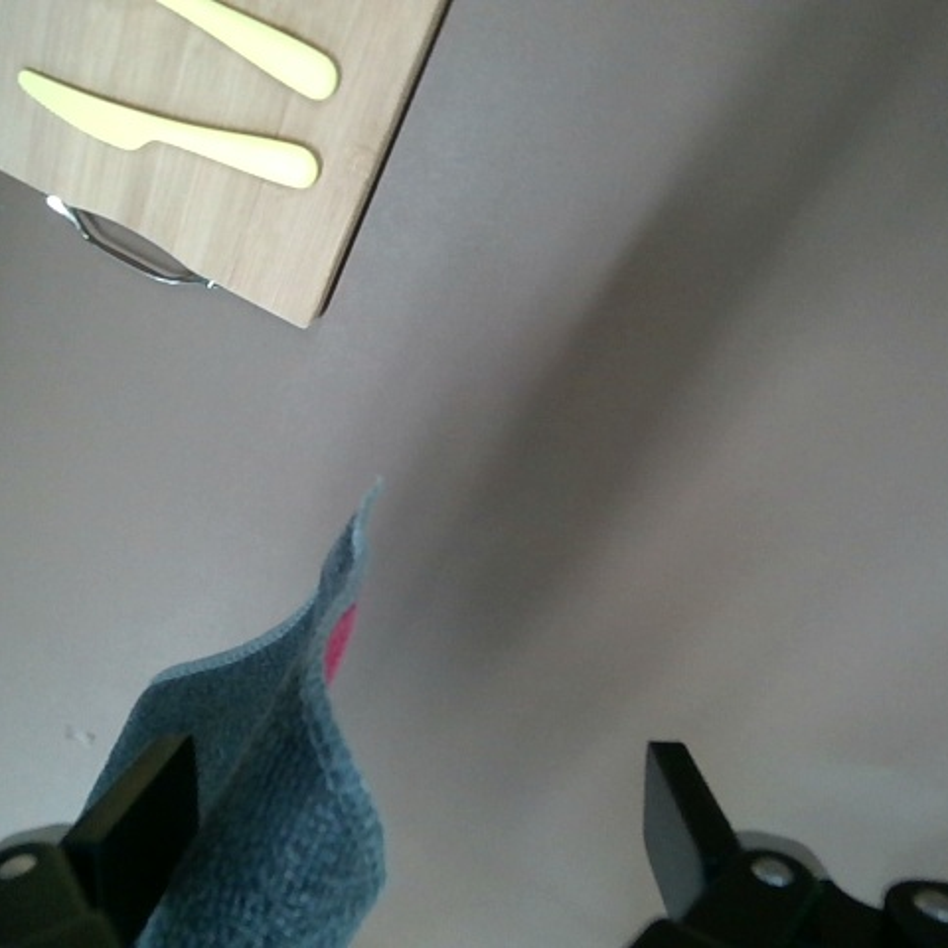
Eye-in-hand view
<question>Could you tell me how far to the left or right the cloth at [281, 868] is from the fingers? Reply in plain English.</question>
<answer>The horizontal offset in the image from the tool tip to the cloth at [281, 868] is 2.4 centimeters to the left.</answer>
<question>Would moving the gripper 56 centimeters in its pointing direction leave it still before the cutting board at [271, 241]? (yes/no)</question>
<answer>no</answer>
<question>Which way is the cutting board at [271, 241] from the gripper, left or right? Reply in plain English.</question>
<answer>The side of the gripper that the cutting board at [271, 241] is on is the left.</answer>
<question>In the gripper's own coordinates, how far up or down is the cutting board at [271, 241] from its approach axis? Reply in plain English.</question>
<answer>The TCP, moving up or down in the gripper frame to center on the cutting board at [271, 241], needs to go 16.2 centimeters up.</answer>
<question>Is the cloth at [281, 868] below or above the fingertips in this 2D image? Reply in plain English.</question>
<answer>The cloth at [281, 868] appears below the fingertips in the 2D image.</answer>
